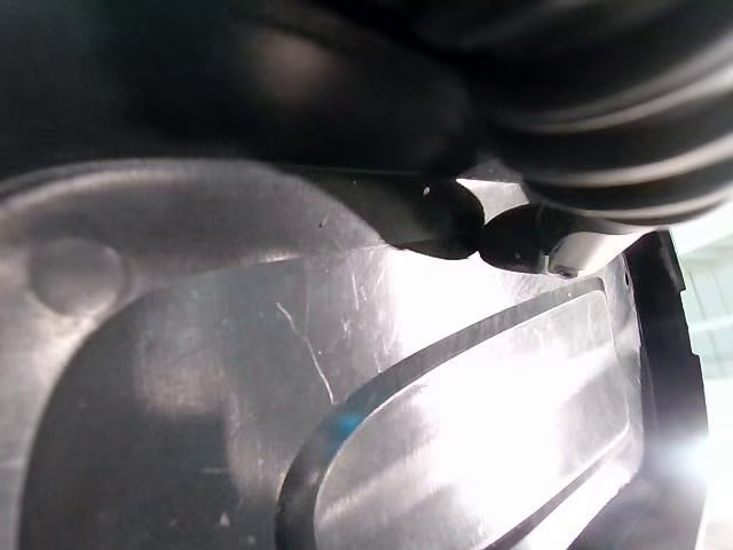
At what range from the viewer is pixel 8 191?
151 millimetres

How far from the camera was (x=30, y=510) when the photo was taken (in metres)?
0.140

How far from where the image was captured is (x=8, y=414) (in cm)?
14.1

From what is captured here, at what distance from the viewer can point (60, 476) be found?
0.481 feet
